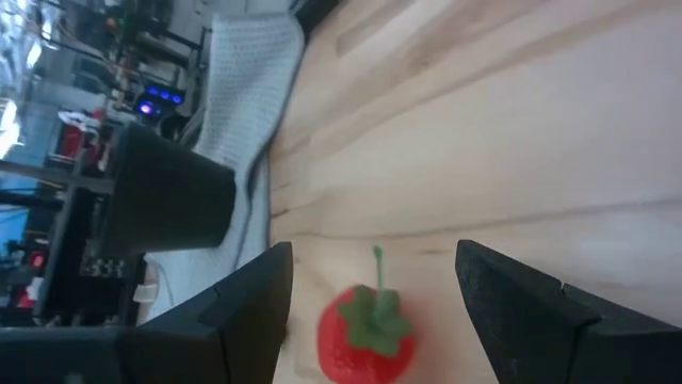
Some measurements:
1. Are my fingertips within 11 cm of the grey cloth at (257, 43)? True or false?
false
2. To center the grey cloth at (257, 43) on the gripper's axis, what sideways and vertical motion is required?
left 8.3 cm, up 7.2 cm
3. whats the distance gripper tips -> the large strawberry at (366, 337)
roughly 3.3 cm
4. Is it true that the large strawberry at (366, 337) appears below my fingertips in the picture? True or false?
true
